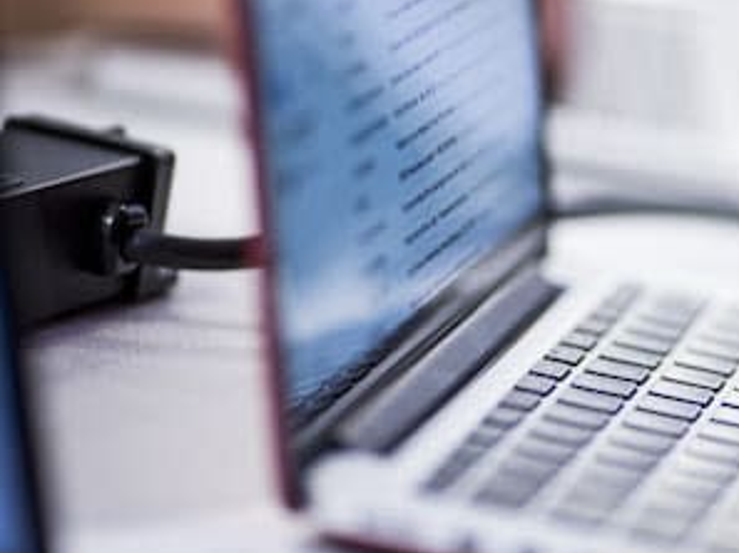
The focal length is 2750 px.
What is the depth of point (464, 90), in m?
1.06
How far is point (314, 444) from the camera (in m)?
0.94
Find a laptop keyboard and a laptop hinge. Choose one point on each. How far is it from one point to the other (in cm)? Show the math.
Laptop keyboard: at (715, 429), depth: about 100.8 cm
Laptop hinge: at (446, 364), depth: about 102.7 cm
Difference across the image: about 10.2 cm
Depth difference = 102.7 - 100.8 = 1.9 cm
Straight-line distance = sqrt(difference across the image^2 + depth difference^2) = sqrt(10.2^2 + 1.9^2) = 10.4 cm
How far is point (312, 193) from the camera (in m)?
0.91
